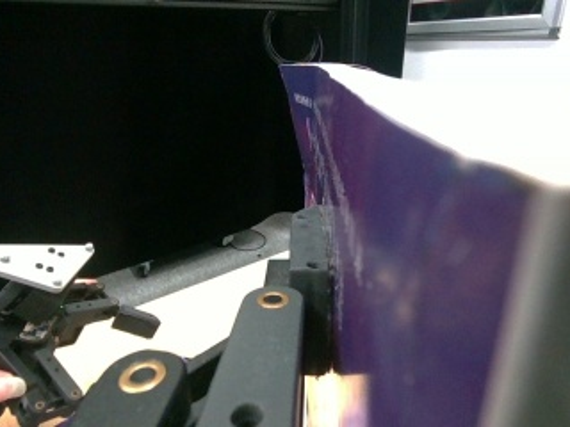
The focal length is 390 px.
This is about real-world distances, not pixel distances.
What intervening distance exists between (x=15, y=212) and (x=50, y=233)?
125 mm

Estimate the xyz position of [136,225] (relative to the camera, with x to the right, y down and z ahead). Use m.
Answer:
(-0.550, 0.043, 1.468)

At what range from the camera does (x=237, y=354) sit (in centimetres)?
6.7

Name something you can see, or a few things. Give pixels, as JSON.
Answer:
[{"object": "cover", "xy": [412, 267]}]

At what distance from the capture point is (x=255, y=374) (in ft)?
0.204

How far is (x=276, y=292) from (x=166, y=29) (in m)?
1.364

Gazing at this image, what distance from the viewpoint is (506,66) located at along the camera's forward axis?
4.239 feet

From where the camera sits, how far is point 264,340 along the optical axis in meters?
0.069

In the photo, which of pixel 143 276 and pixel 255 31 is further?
pixel 143 276

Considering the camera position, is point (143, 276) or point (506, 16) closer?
point (506, 16)

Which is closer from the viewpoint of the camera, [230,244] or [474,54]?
[474,54]

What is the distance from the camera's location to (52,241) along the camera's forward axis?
1313mm

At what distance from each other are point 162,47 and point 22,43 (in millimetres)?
378

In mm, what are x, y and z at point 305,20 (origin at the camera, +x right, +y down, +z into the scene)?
(81, -747, 1488)

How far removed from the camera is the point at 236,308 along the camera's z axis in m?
0.510

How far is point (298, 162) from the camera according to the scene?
70.83 inches

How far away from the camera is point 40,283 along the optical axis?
280 millimetres

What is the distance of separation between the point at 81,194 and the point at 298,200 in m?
0.943
